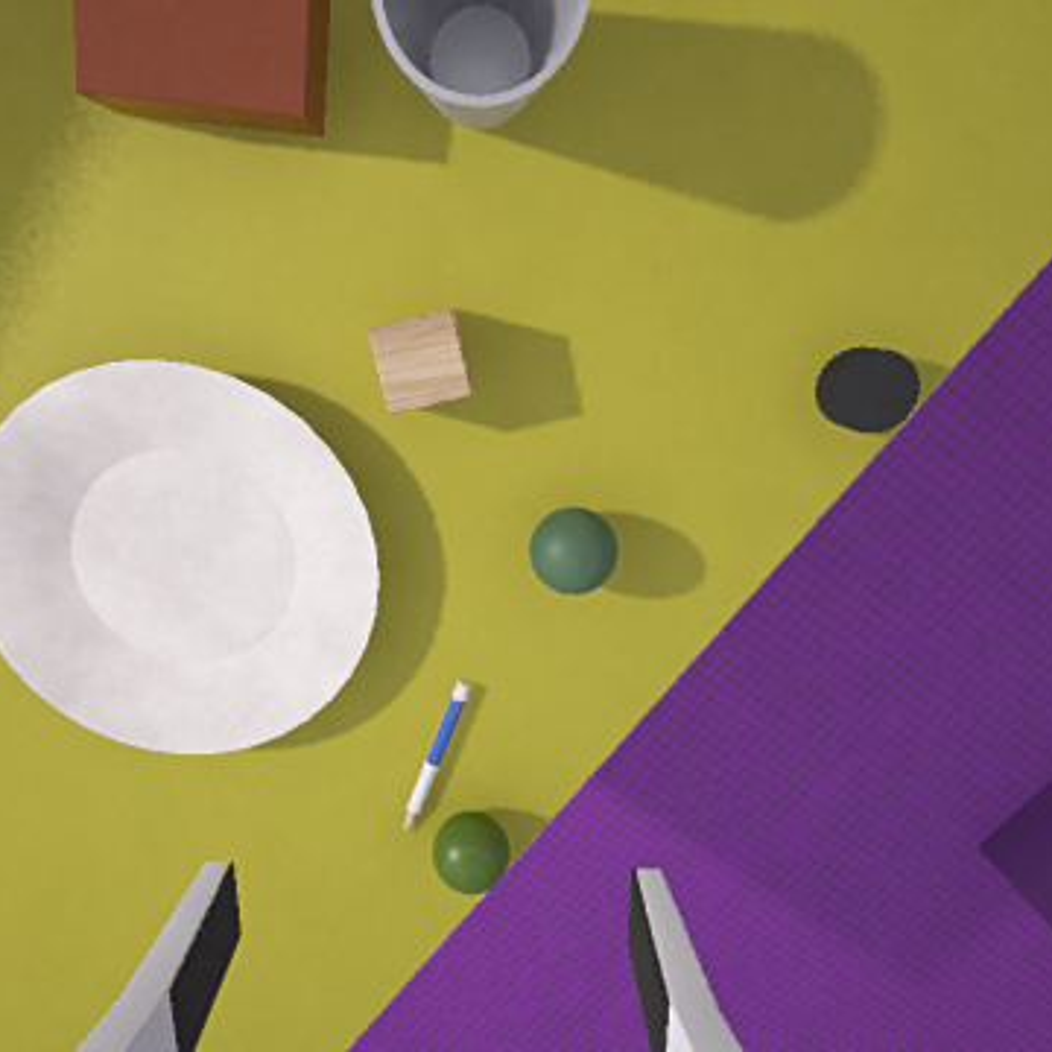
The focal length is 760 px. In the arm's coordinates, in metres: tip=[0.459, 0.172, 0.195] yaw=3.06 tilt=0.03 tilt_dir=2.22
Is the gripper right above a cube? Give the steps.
Cube: at (422, 360)
Where the gripper would land: (462, 506)
Error right in the image ≈ -0.015 m
Error up in the image ≈ 0.070 m
Image right, in the arm's axes = (cos(yaw), sin(yaw)) = (cos(3.06), sin(3.06)) = (-0.997, 0.082)
Image up, in the arm's axes = (-sin(yaw), cos(yaw)) = (-0.082, -0.997)
Move = error right × image right + error up × image up = -0.015 × (-0.997, 0.082) + 0.070 × (-0.082, -0.997) = (0.009, -0.071) m
Target = tip + move = (0.459, 0.172) + (0.009, -0.071) = (0.468, 0.101) m
Length of the move = √(0.009² + (-0.071)²) = 0.072 m
Lined up (within 0.02 m)? 0.072 ≥ 0.02, so no
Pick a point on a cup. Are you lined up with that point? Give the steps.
Cup: at (480, 51)
Where the gripper would land: (462, 506)
Error right in the image ≈ 0.010 m
Error up in the image ≈ 0.187 m
Image right, in the arm's axes = (cos(yaw), sin(yaw)) = (cos(3.06), sin(3.06)) = (-0.997, 0.082)
Image up, in the arm's axes = (-sin(yaw), cos(yaw)) = (-0.082, -0.997)
Move = error right × image right + error up × image up = 0.010 × (-0.997, 0.082) + 0.187 × (-0.082, -0.997) = (-0.025, -0.186) m
Target = tip + move = (0.459, 0.172) + (-0.025, -0.186) = (0.434, -0.014) m
Length of the move = √((-0.025)² + (-0.186)²) = 0.188 m
Lined up (within 0.02 m)? 0.188 ≥ 0.02, so no
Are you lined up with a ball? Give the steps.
Ball: at (574, 550)
Where the gripper would land: (462, 506)
Error right in the image ≈ 0.048 m
Error up in the image ≈ -0.010 m
Image right, in the arm's axes = (cos(yaw), sin(yaw)) = (cos(3.06), sin(3.06)) = (-0.997, 0.082)
Image up, in the arm's axes = (-sin(yaw), cos(yaw)) = (-0.082, -0.997)
Move = error right × image right + error up × image up = 0.048 × (-0.997, 0.082) + (-0.010) × (-0.082, -0.997) = (-0.047, 0.014) m
Target = tip + move = (0.459, 0.172) + (-0.047, 0.014) = (0.412, 0.186) m
Length of the move = √((-0.047)² + 0.014²) = 0.049 m
Lined up (within 0.02 m)? 0.049 ≥ 0.02, so no
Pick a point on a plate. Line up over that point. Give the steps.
Plate: at (170, 556)
Where the gripper would land: (462, 506)
Error right in the image ≈ -0.141 m
Error up in the image ≈ -0.023 m
Image right, in the arm's axes = (cos(yaw), sin(yaw)) = (cos(3.06), sin(3.06)) = (-0.997, 0.082)
Image up, in the arm's axes = (-sin(yaw), cos(yaw)) = (-0.082, -0.997)
Move = error right × image right + error up × image up = -0.141 × (-0.997, 0.082) + (-0.023) × (-0.082, -0.997) = (0.142, 0.011) m
Target = tip + move = (0.459, 0.172) + (0.142, 0.011) = (0.601, 0.183) m
Length of the move = √(0.142² + 0.011²) = 0.142 m
Lined up before the move (within 0.02 m)? 0.142 ≥ 0.02, so no
